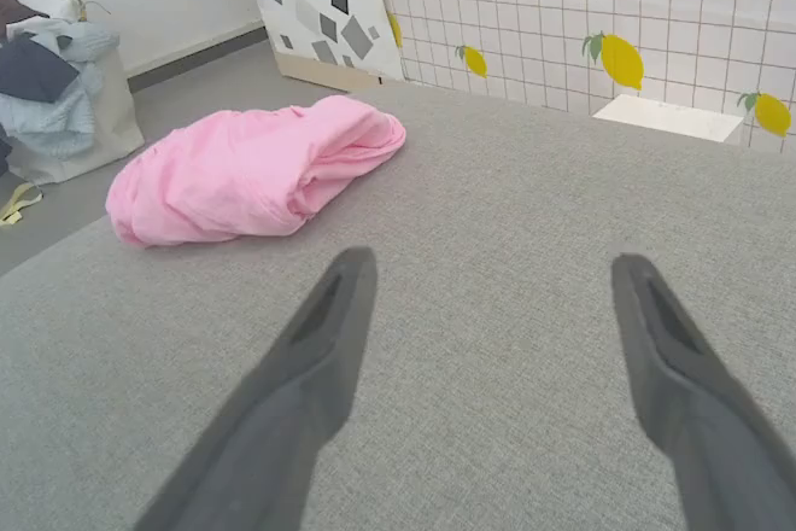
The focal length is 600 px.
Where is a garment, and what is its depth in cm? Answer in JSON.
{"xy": [245, 173], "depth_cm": 38.4}
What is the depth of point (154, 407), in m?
0.32
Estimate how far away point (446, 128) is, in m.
0.53
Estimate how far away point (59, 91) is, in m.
1.27
